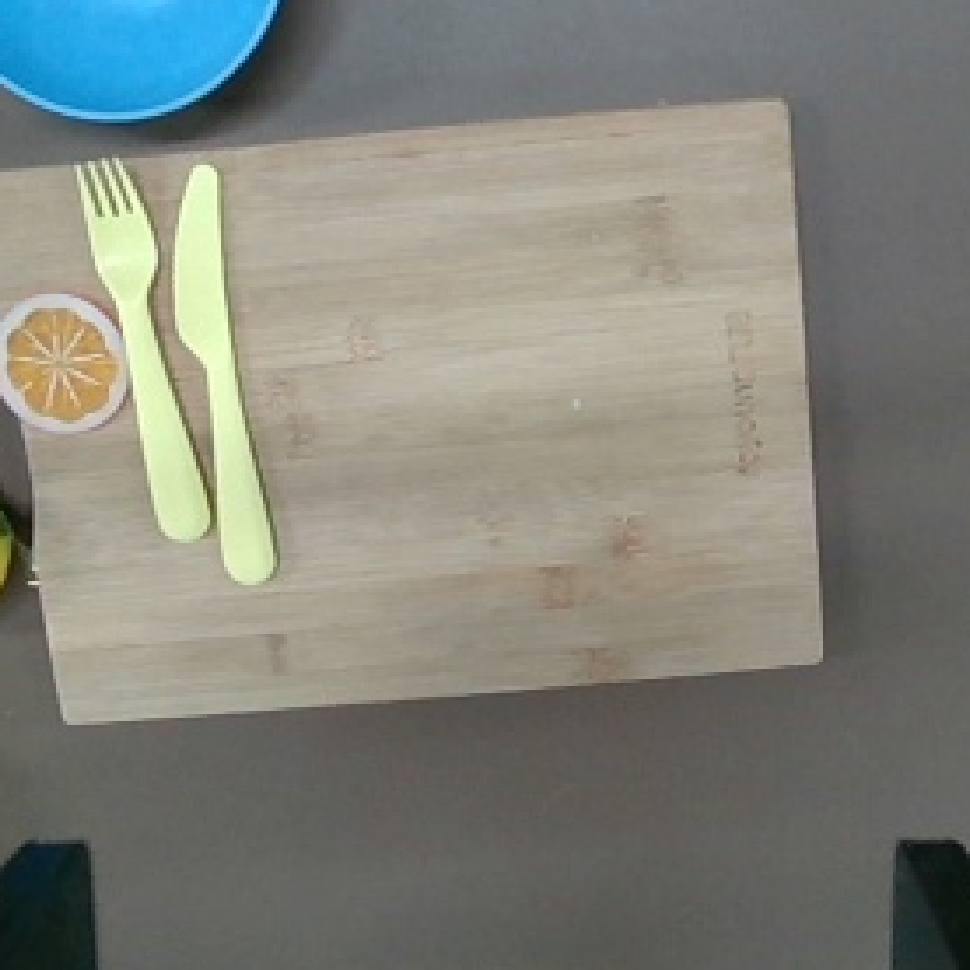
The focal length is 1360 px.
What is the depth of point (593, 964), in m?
0.616
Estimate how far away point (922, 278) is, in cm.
56.3
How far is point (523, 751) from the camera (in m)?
0.598
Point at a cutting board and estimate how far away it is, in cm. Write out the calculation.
Position in the image: (520, 334)
Opposite edges: (26, 443), (804, 382)
Size in the image = √((804 − 26)² + (443 − 382)²) = 780 px
True size ≈ 32.4 cm
Distance = focal length × true size / size in the image = 1360 × 32.4 / 780 = 56.5 cm
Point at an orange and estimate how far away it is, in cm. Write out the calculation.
Position in the image: (54, 358)
Opposite edges: (59, 295), (59, 432)
Size in the image = 432 − 295 = 137 px
True size ≈ 5.7 cm
Distance = focal length × true size / size in the image = 1360 × 5.7 / 137 = 56.6 cm
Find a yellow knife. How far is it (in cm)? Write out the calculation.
Position in the image: (201, 264)
Opposite edges: (187, 182), (248, 584)
Size in the image = √((248 − 187)² + (584 − 182)²) = 407 px
True size ≈ 16.8 cm
Distance = focal length × true size / size in the image = 1360 × 16.8 / 407 = 56.1 cm
